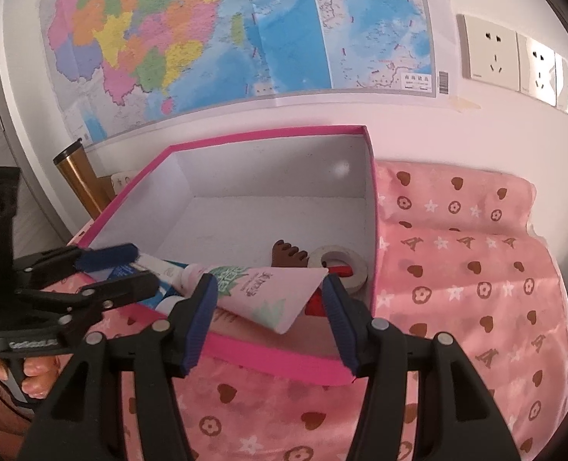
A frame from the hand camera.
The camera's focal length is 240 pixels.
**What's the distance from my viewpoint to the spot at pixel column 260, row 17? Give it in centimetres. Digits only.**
19.9

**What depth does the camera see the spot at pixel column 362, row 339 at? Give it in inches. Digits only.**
2.9

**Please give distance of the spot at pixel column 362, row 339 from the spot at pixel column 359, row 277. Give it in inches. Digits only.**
5.7

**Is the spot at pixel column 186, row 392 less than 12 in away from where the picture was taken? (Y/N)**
Y

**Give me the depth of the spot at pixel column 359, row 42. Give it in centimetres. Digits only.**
19.6

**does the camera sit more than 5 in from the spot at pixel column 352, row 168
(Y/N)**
Y

